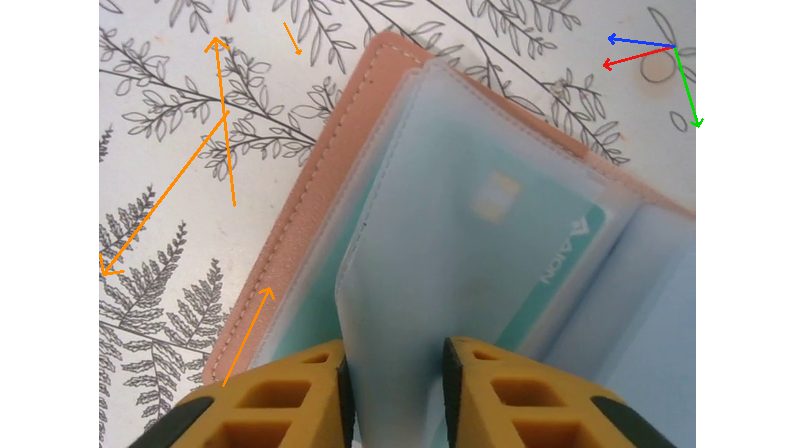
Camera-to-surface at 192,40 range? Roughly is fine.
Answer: About 93 millimeters.
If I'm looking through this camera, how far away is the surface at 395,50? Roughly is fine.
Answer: About 91 millimeters.
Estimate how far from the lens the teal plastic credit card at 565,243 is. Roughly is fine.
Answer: About 89 millimeters.
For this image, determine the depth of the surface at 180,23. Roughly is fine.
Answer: About 92 millimeters.
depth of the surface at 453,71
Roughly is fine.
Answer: About 91 millimeters.
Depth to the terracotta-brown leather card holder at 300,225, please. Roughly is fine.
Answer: About 97 millimeters.
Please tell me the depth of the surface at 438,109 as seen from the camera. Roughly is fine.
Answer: About 85 millimeters.
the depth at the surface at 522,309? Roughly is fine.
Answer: About 92 millimeters.
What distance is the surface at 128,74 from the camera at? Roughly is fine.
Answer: About 94 millimeters.
